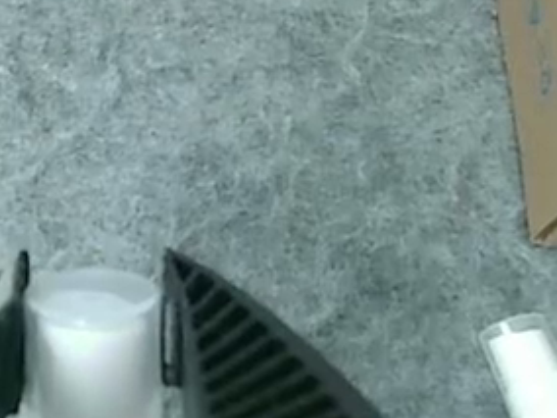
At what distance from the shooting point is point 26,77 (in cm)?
24.6

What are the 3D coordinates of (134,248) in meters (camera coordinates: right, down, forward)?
(-0.038, 0.010, 0.231)

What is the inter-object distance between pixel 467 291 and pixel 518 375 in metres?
0.024

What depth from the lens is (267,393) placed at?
0.101 metres

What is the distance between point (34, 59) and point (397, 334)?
0.412 feet

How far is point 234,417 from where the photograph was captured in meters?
0.098

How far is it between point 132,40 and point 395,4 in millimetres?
79

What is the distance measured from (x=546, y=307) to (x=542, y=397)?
0.091 ft

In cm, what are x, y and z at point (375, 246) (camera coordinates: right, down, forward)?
(2.5, 1.0, 23.8)

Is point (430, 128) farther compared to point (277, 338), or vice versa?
point (430, 128)

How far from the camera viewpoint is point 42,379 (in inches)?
4.66

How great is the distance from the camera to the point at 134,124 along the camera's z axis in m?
0.244

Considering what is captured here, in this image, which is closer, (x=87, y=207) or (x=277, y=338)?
(x=277, y=338)

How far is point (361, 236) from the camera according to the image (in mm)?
239

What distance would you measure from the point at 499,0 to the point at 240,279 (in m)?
0.121

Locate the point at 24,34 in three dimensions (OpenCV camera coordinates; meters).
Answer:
(-0.074, -0.051, 0.251)

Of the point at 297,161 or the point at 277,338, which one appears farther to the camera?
the point at 297,161

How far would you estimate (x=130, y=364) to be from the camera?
0.118 m

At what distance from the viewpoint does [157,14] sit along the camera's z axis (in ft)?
0.847

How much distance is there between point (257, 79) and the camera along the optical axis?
9.97 inches

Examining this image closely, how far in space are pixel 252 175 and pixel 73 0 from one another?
77mm
